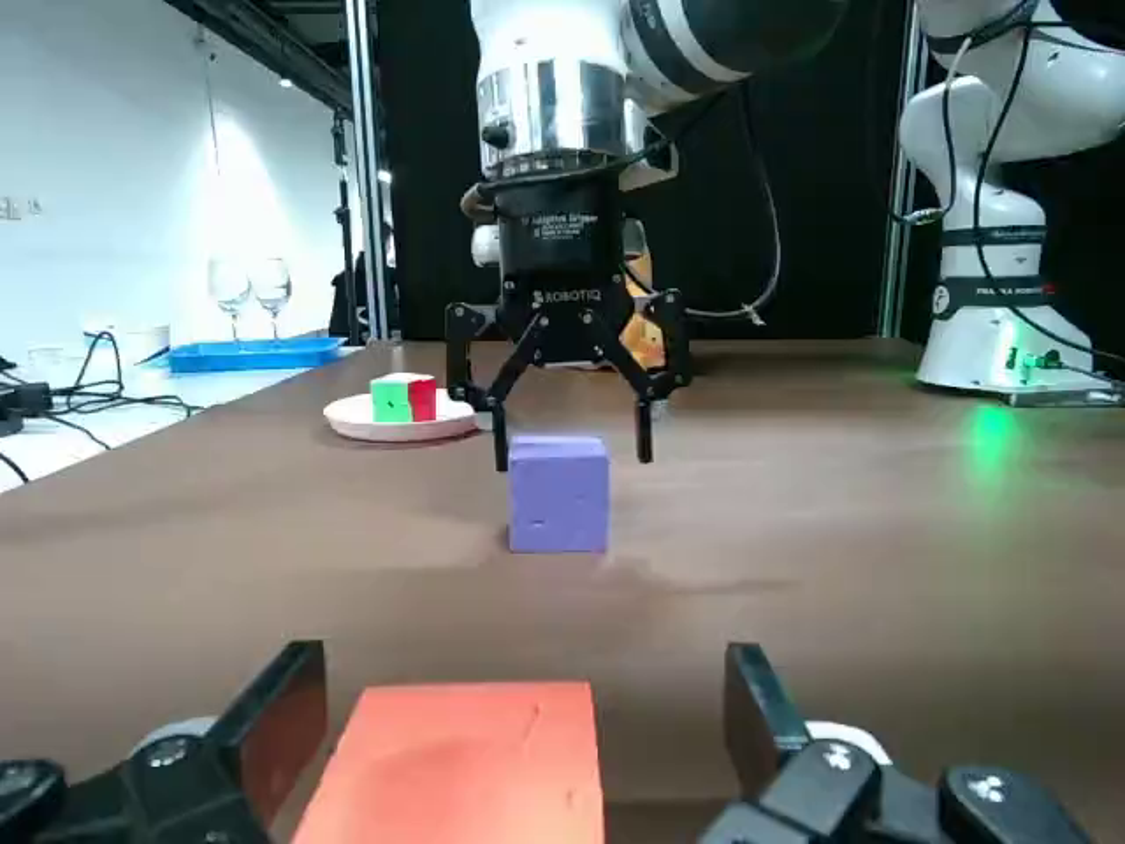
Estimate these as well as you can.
width across the purple block near 559,496	2.4 in.
the purple block near 559,496-the orange block near 459,758 closer to camera	The orange block.
